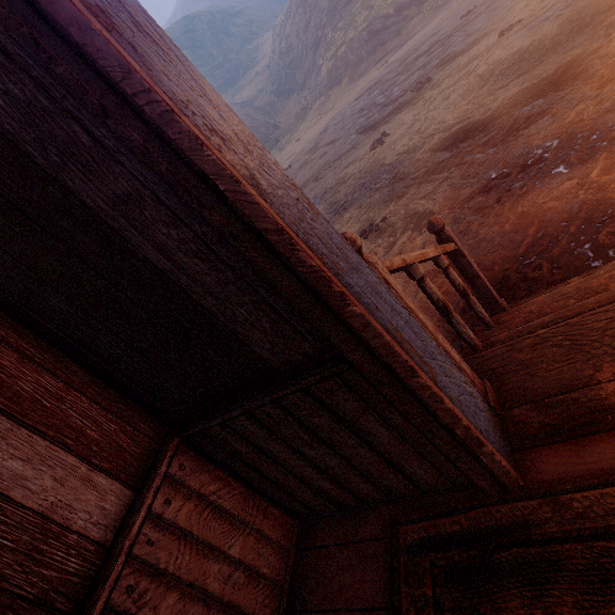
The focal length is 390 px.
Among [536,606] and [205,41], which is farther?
[205,41]

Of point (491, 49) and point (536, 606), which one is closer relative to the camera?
point (536, 606)

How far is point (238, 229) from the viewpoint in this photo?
0.95 m

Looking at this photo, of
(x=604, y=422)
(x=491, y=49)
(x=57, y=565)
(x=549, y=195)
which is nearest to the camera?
(x=57, y=565)

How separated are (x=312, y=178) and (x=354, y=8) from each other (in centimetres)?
2018

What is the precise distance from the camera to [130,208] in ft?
3.51

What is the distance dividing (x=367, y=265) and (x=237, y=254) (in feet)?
1.49

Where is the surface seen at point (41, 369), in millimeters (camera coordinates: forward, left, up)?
(1491, 1012, -228)

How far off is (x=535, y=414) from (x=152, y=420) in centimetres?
158

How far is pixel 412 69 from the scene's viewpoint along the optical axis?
13049 millimetres

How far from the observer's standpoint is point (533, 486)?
4.86 ft

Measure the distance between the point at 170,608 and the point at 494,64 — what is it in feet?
30.6

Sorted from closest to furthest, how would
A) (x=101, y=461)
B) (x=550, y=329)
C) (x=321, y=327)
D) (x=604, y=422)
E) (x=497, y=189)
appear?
(x=321, y=327) < (x=101, y=461) < (x=550, y=329) < (x=604, y=422) < (x=497, y=189)

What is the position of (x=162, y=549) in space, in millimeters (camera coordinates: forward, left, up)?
(1534, 551, -904)

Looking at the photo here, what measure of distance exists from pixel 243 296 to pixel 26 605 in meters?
1.12

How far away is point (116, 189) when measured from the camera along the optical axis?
104 cm

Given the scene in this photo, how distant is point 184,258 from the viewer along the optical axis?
3.78 ft

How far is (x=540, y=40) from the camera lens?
6.65m

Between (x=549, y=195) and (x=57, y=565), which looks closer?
(x=57, y=565)

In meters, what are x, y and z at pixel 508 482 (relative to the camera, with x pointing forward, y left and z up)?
(1.47, -0.72, -0.62)

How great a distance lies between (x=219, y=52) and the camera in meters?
53.9

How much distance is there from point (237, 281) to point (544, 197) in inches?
158

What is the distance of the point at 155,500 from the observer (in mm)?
1587
